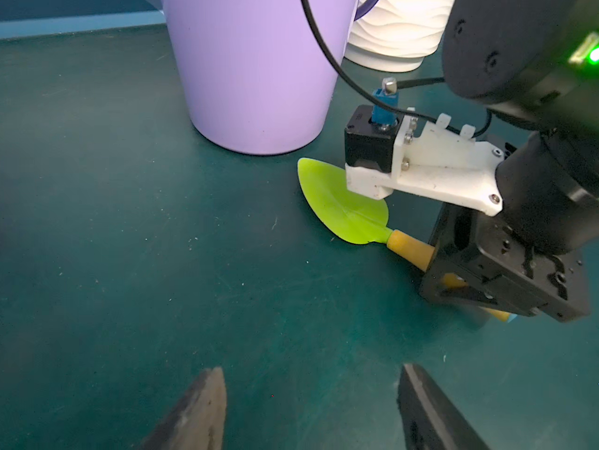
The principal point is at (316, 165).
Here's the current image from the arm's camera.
> Output the position of the green blade relative to the camera: x, y, z in inches, axes x right, y down, z forward.
1.3, 0.9, 10.4
